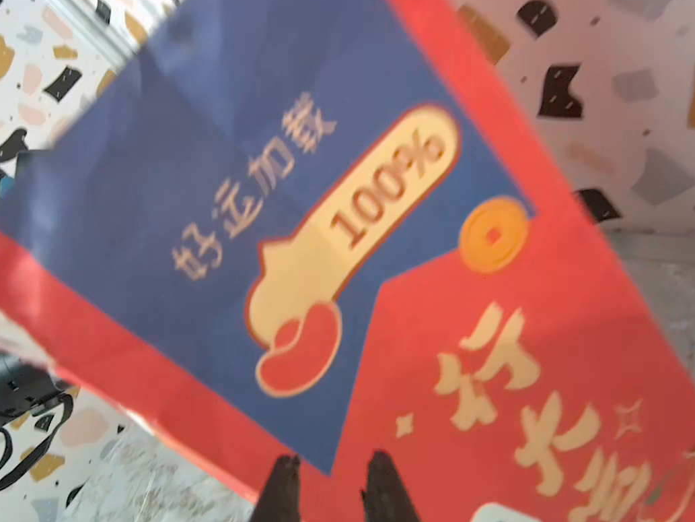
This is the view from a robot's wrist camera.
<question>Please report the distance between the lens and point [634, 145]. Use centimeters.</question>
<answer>It's about 27.8cm away.</answer>
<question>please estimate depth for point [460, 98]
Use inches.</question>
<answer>The camera is 4.5in from point [460, 98].</answer>
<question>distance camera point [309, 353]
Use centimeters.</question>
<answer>That's 12.0cm.</answer>
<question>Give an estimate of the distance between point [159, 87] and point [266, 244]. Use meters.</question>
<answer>Around 0.040m, point to point.</answer>
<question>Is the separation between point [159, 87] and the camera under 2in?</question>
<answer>no</answer>
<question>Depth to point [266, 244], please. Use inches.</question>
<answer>Maybe 4.3in.</answer>
